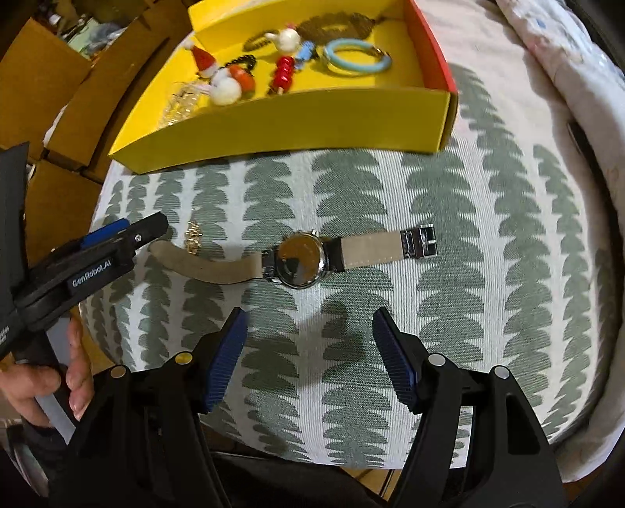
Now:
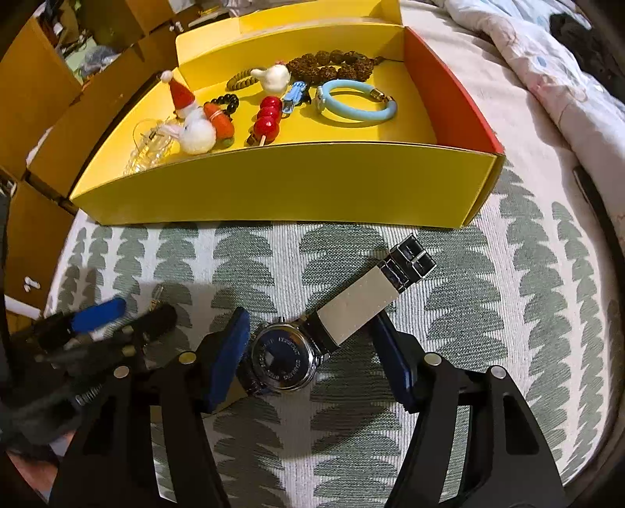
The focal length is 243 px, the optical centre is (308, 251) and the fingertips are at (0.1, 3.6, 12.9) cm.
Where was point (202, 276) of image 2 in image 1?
[235, 197]
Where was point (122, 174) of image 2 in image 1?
[157, 127]
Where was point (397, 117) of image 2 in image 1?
[392, 69]
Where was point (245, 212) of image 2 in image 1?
[269, 145]
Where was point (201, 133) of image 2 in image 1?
[228, 88]
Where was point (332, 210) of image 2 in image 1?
[335, 138]
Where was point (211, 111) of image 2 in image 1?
[234, 70]
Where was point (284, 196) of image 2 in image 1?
[299, 129]
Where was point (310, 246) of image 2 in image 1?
[319, 166]
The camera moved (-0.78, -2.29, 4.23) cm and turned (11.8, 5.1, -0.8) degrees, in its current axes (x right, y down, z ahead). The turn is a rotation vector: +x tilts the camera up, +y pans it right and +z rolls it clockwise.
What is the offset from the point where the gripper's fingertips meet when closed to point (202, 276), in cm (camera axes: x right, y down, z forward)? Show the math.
Same point in image 1: (235, 197)
Lens distortion: too large to triangulate
Depth ≈ 15.3 cm
Right of the camera ≈ -7.2 cm
Down from the camera ≈ 1.7 cm
From the fingertips = (right, down, depth) - fingertips = (-7.2, 1.7, 15.3) - (0.1, 3.6, 12.9) = (-7.3, -1.9, 2.4) cm
Is that point where the fingertips would close? no
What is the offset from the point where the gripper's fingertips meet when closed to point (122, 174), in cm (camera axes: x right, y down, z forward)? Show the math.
Same point in image 1: (157, 127)
Lens distortion: too large to triangulate
Depth ≈ 21.1 cm
Right of the camera ≈ -21.9 cm
Down from the camera ≈ -9.0 cm
From the fingertips = (right, down, depth) - fingertips = (-21.9, -9.0, 21.1) - (0.1, 3.6, 12.9) = (-22.0, -12.6, 8.2) cm
Is that point where the fingertips would close? no
